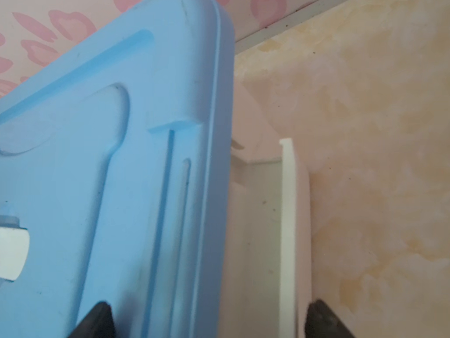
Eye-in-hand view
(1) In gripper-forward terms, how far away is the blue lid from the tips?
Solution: ~0.061 m
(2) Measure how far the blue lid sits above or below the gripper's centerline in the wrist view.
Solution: Up: 0.020 m
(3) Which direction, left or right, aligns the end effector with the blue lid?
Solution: Left
